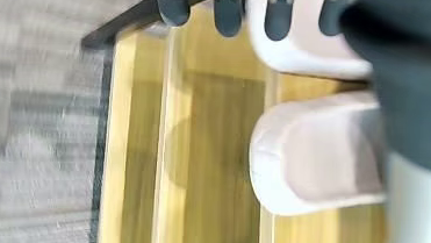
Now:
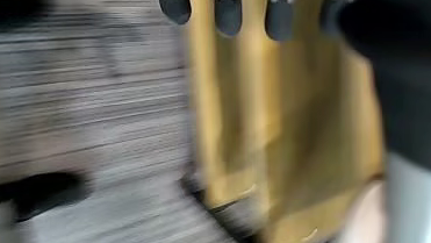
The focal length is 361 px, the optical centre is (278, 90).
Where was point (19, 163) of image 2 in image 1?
out of view
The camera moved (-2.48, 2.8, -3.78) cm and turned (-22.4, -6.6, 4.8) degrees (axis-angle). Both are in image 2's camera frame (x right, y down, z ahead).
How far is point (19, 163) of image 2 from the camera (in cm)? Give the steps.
Match in image 1: out of view, so can't triangulate
Depth by eye: about 57.8 cm
